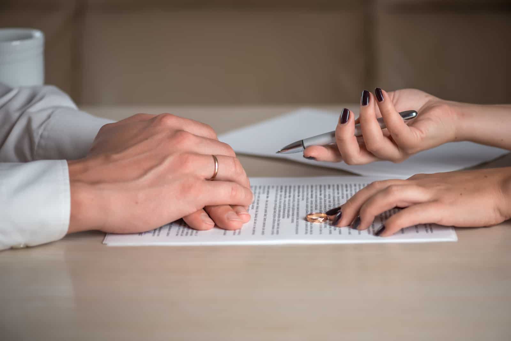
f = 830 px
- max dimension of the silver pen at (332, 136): 0.136 metres.
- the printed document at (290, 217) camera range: 0.710 metres.
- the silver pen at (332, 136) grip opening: 0.012 metres.
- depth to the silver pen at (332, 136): 0.781 metres.
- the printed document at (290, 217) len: 0.289 metres.
